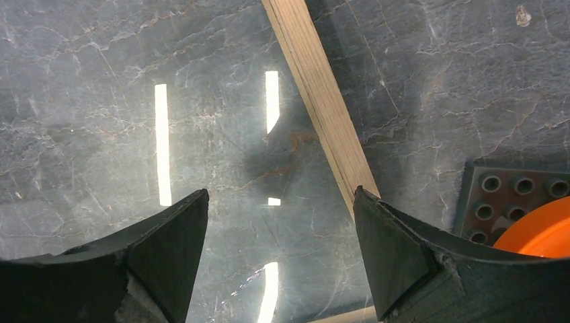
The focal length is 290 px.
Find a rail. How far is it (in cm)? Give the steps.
Position in the image: (319, 94)
Opposite edges: (307, 109), (341, 95)
Apparent span = √((341 - 307)² + (109 - 95)²) = 37 px
Real span ≈ 2.0 cm
Distance from the camera = focal length × real span / apparent span = 290 × 2.0 / 37 = 15.7 cm
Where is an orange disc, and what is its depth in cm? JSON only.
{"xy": [538, 232], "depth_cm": 12.0}
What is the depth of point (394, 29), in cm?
15.0
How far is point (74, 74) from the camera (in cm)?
18.1
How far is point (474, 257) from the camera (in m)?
0.064
